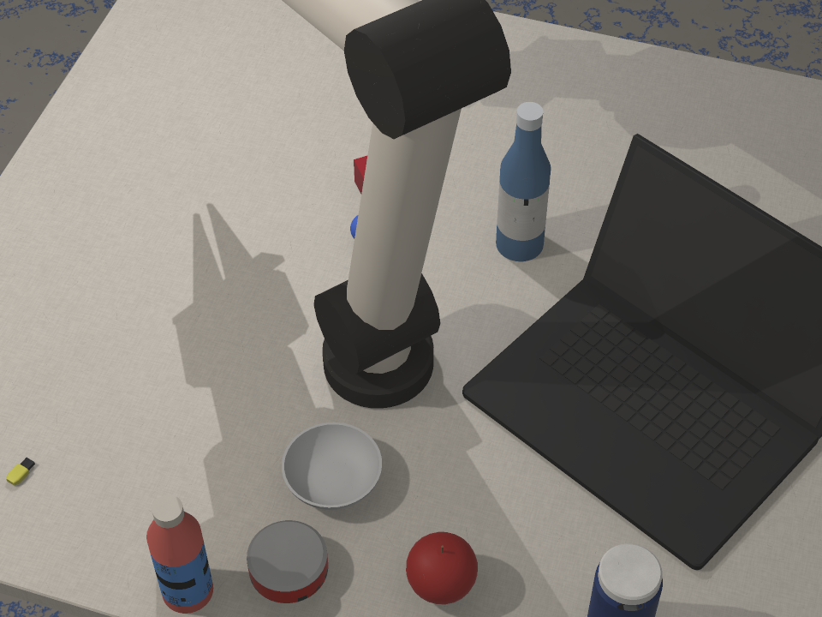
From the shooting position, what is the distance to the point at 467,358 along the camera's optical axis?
1.825 metres

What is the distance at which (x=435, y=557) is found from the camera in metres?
1.583

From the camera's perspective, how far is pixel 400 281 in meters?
1.601

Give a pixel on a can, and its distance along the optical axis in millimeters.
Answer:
(287, 561), 1618 millimeters

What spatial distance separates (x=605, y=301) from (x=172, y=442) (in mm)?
543

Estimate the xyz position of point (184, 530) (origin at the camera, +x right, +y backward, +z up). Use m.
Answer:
(-0.224, -1.521, -0.219)

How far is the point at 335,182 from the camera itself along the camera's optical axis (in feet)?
6.564

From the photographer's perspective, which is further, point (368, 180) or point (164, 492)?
point (164, 492)

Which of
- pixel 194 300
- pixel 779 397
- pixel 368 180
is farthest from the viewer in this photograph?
pixel 194 300

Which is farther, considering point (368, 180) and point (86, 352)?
point (86, 352)

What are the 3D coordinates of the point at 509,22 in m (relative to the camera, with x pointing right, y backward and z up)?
(0.139, -2.191, 0.406)

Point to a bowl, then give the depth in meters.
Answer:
[331,465], 1.728 meters

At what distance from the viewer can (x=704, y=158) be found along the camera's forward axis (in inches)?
79.74

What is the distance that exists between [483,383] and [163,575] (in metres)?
0.443

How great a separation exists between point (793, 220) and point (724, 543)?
49.0 cm

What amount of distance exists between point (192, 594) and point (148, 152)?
680 mm

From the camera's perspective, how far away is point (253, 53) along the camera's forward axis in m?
2.154

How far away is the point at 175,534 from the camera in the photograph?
4.973ft

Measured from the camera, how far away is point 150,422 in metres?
1.771
